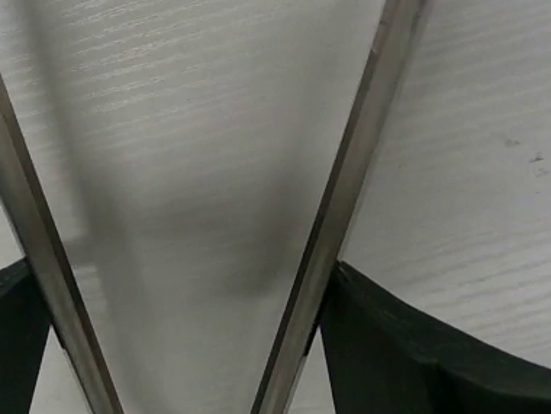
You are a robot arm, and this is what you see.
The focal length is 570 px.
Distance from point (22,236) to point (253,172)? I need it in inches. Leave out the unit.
2.4
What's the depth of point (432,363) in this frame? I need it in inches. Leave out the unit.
3.2
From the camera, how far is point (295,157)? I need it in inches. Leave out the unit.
5.5
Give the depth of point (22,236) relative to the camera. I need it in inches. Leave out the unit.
5.5
